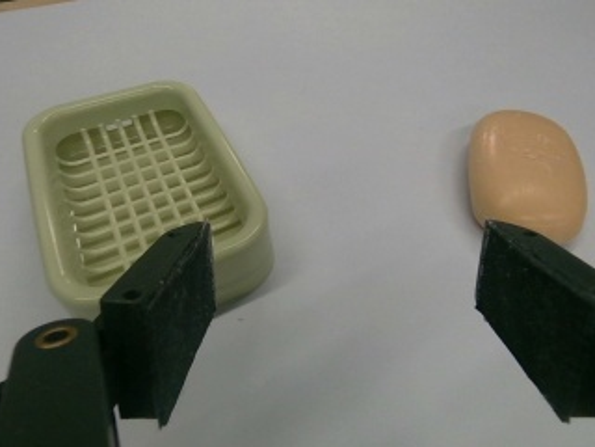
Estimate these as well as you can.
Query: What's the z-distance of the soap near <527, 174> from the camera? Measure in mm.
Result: 191 millimetres
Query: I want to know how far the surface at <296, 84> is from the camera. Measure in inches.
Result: 11 inches
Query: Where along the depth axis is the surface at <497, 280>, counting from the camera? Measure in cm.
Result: 9 centimetres
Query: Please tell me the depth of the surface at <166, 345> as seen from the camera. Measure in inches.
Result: 3 inches
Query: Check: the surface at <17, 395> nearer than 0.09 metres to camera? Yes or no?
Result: yes
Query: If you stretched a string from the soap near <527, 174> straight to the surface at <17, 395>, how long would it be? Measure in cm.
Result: 21 centimetres
